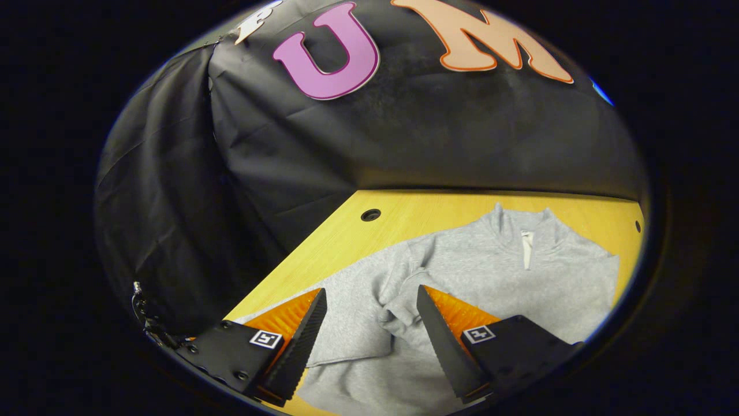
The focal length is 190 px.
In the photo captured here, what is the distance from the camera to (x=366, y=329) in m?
0.208

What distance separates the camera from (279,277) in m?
0.352

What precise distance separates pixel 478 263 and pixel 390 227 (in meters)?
0.225

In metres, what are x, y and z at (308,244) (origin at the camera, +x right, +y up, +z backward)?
(-0.153, -0.088, -0.432)

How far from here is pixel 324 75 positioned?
13.22 inches

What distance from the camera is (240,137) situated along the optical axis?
52.7 cm

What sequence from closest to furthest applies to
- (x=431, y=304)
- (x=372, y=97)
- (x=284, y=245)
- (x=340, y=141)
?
(x=431, y=304), (x=372, y=97), (x=340, y=141), (x=284, y=245)

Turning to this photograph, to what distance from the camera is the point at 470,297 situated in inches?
8.14

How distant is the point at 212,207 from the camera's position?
21.77 inches

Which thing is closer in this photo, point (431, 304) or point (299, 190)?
point (431, 304)

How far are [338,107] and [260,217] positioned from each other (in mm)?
636

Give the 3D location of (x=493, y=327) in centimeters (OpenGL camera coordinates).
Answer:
(6.4, -6.7, -6.1)

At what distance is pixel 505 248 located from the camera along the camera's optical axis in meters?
0.241

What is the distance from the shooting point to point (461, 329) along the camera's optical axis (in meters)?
0.073

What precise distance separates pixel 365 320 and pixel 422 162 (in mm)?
392

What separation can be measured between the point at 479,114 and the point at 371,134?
0.267m

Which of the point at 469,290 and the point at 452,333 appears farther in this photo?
the point at 469,290

